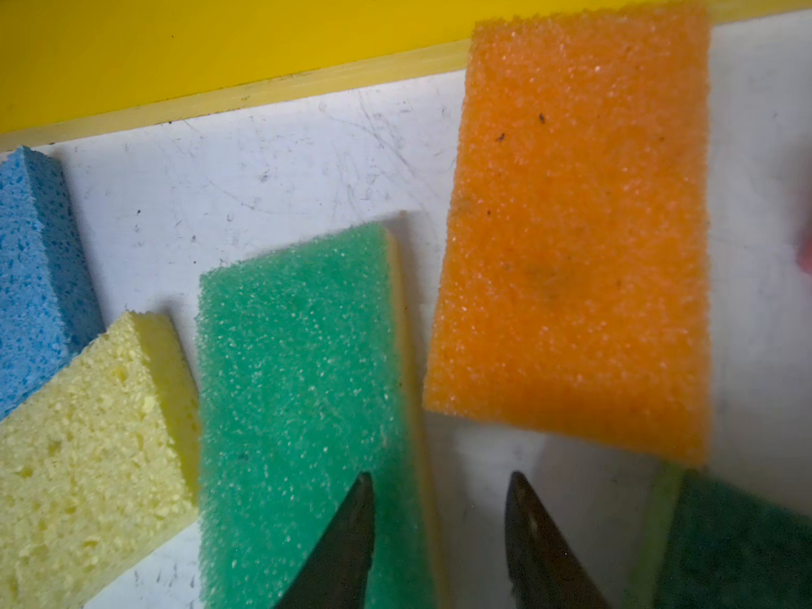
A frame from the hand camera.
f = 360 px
1. Once the image is turned upside down by a half-turn rotation, is the orange sponge seen at (573, 238) on the left or right of the green sponge seen at (298, 359)?
left
2. If the orange sponge seen at (573, 238) stays put and the green sponge seen at (298, 359) is nudged so they separate, which way is the green sponge seen at (298, 359) nudged, left or right, as the camera sees it?
left
3. If you slide a sheet of paper up over the printed photo from its bottom edge, which of the orange sponge seen at (573, 238) or the green sponge seen at (298, 359) gets hidden first?
the green sponge
4. Cropping away the lower part of the picture bit by bit, which of the orange sponge seen at (573, 238) or the green sponge seen at (298, 359) is the last to remain?
the orange sponge
